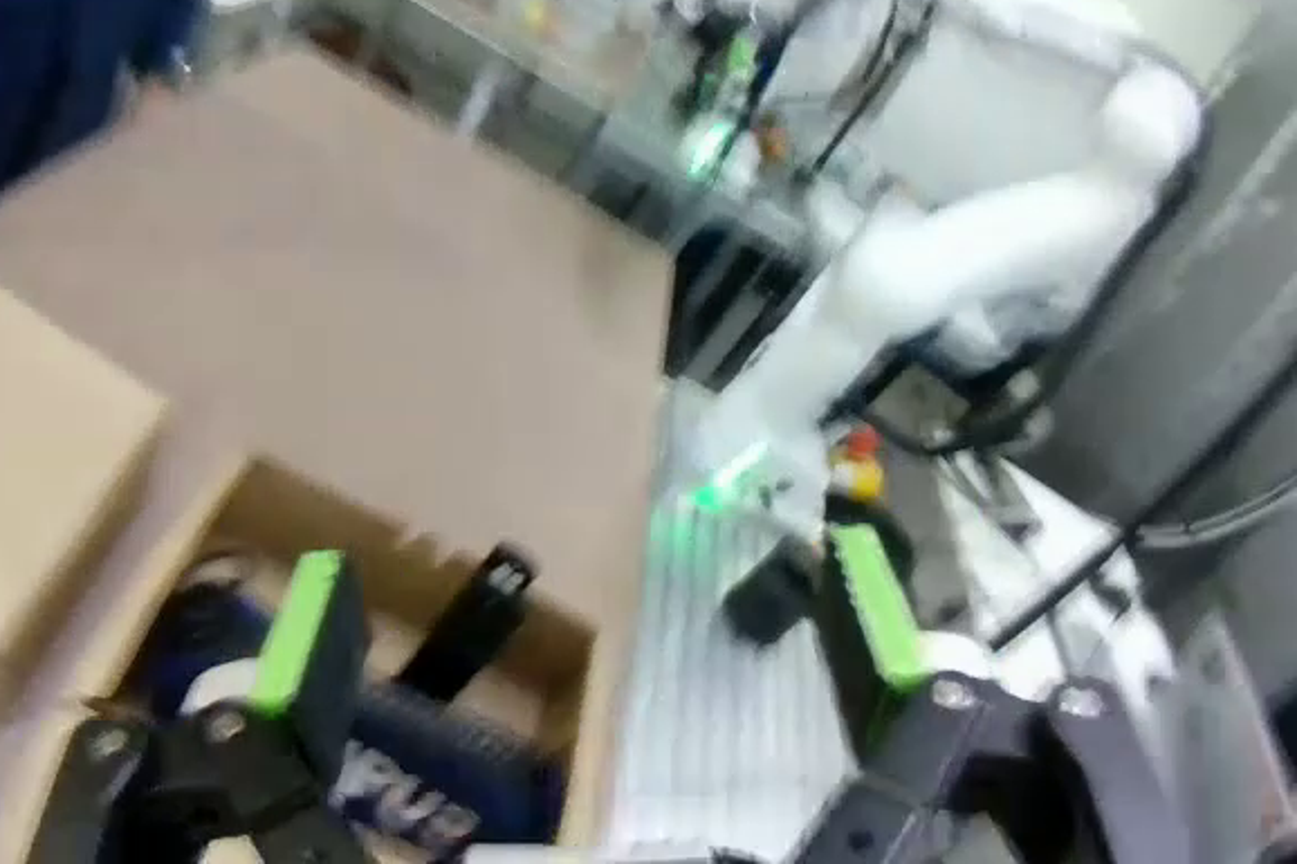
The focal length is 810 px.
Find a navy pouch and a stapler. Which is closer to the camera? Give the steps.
Navy pouch: pixel (425, 775), depth: about 33.6 cm
Stapler: pixel (472, 616), depth: about 39.1 cm
Compare the depths: 33.6 < 39.1
Answer: navy pouch
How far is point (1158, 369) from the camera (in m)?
2.75
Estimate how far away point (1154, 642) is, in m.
1.03
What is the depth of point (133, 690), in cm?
32.5
